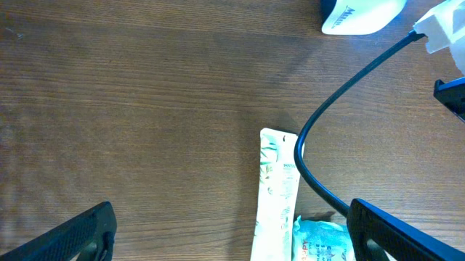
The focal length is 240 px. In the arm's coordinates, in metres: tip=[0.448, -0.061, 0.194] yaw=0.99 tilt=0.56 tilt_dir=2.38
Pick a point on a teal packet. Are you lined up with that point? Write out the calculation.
Teal packet: at (322, 243)
Going straight down, the gripper lands at: (213, 173)
Error right in the picture ≈ 0.126 m
Error up in the picture ≈ -0.079 m
Picture right, in the arm's axes = (cos(yaw), sin(yaw)) = (cos(0.99), sin(0.99)) = (0.549, 0.836)
Picture up, in the arm's axes = (-sin(yaw), cos(yaw)) = (-0.836, 0.549)
Move = error right × picture right + error up × picture up = 0.126 × (0.549, 0.836) + (-0.079) × (-0.836, 0.549) = (0.135, 0.062) m
New position = tip + move = (0.448, -0.061) + (0.135, 0.062) = (0.583, 0.001) m
Length of the move = √(0.135² + 0.062²) = 0.149 m
Lined up (within 0.02 m)? 0.149 ≥ 0.02, so no
